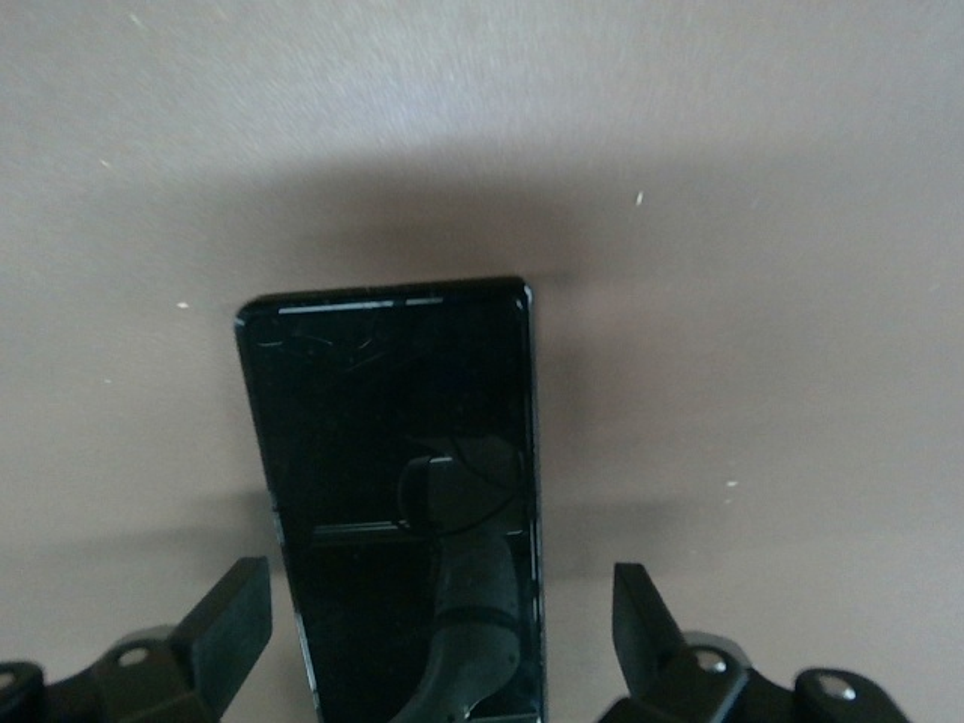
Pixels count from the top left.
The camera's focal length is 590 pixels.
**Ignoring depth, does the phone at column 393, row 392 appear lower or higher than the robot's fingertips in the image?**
In the image, the phone at column 393, row 392 appears higher than the robot's fingertips.

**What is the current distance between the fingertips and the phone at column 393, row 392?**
It's 5.8 cm.

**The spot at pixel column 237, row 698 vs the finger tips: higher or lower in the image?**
The spot at pixel column 237, row 698 is lower in the image.

